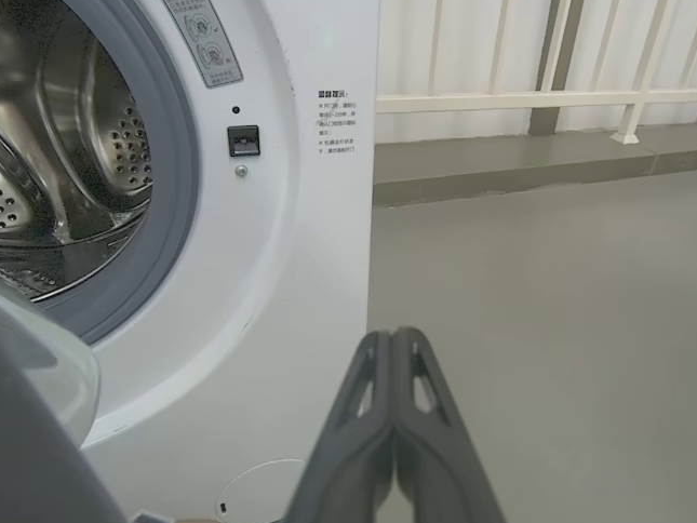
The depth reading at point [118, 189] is 688 mm.
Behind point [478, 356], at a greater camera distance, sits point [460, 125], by 697 mm.
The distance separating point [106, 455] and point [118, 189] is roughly 352 mm.
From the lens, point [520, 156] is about 1465 mm away.
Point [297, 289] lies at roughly 432 mm from the camera.
